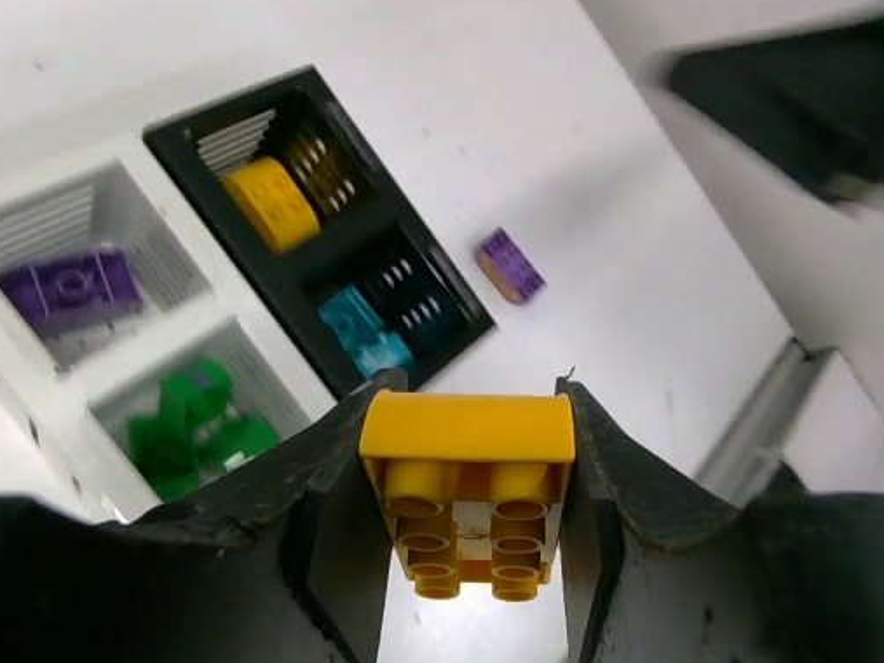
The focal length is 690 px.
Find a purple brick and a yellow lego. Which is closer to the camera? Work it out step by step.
Purple brick: at (84, 290), depth ≈ 35.4 cm
Yellow lego: at (468, 473), depth ≈ 10.5 cm
Comparison: 10.5 < 35.4
Answer: yellow lego
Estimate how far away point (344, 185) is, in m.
0.411
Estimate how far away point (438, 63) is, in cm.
62.2
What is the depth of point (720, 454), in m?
0.685
